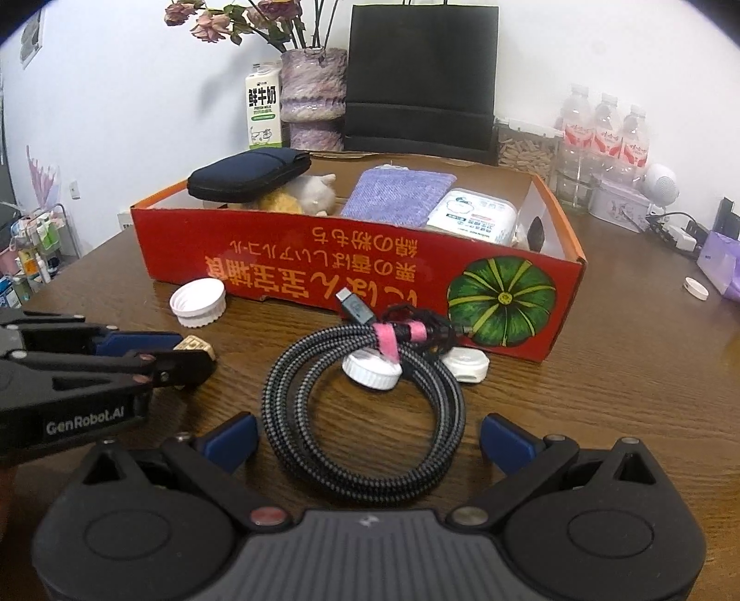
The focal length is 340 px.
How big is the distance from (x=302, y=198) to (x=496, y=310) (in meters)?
0.246

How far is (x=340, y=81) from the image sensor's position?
0.513 m

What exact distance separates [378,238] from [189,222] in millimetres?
140

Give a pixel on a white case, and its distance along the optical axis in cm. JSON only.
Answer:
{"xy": [467, 363], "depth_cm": 17.7}

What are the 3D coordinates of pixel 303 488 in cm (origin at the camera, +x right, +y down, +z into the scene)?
(-2.9, 6.7, 13.6)

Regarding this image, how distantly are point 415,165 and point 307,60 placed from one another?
35.7 cm

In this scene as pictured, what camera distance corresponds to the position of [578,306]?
25.3 centimetres

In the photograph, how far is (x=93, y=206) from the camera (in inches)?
41.38

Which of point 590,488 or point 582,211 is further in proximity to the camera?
point 582,211

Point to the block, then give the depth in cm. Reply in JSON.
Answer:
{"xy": [199, 346], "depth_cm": 18.5}

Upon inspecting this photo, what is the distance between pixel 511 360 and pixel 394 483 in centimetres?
11.8

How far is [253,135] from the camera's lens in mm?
607

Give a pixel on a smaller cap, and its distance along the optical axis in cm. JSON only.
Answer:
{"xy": [370, 370], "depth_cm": 16.9}

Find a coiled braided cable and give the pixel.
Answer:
(278, 398)

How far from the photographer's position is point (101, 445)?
0.068m

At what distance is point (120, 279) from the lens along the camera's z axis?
283mm

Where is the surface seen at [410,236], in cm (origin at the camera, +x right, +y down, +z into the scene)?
(2.0, -5.0, 17.2)

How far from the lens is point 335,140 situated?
23.33 inches

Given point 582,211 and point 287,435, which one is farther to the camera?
point 582,211

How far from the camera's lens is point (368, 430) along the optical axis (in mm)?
163
